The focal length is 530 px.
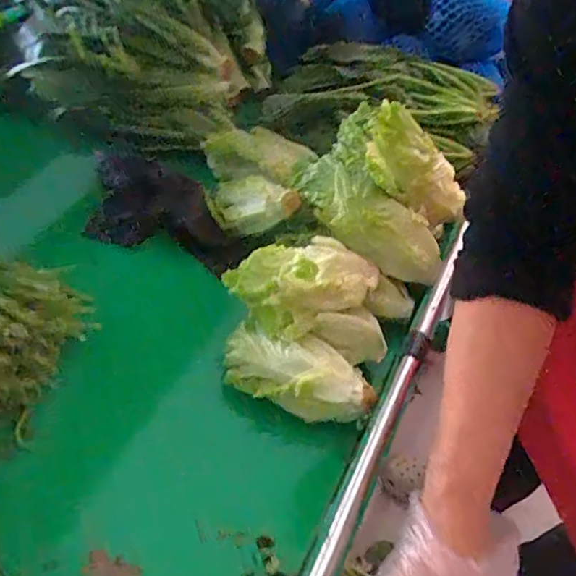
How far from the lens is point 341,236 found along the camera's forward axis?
587 mm

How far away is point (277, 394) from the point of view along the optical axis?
0.520 m

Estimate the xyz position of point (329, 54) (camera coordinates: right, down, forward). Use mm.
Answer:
(63, -354, 794)

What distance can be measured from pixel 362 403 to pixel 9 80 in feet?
2.170

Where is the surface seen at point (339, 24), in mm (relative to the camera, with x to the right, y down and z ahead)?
(95, -483, 957)

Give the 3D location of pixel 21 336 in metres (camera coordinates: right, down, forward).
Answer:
(-0.247, 0.045, 0.492)

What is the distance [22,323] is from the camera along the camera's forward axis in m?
0.496

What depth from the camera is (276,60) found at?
86.3cm

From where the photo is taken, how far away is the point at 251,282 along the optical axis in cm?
52.5

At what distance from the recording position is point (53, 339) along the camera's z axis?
0.548 m

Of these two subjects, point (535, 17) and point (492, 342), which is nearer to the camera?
point (535, 17)

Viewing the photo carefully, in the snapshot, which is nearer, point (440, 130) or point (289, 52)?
point (440, 130)

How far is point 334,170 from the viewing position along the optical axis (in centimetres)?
59.8

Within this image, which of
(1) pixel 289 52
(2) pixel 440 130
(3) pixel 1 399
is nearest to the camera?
(3) pixel 1 399

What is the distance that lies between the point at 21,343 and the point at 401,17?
935 millimetres

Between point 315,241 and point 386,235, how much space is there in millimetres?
78

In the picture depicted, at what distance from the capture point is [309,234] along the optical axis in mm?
615

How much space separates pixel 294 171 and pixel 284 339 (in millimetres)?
217

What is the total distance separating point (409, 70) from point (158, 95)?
0.366 meters

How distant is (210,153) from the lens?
2.398 feet

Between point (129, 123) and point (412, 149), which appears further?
point (129, 123)

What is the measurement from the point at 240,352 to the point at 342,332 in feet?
0.353

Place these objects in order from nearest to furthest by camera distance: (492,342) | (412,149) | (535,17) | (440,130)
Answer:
(535,17) → (492,342) → (412,149) → (440,130)
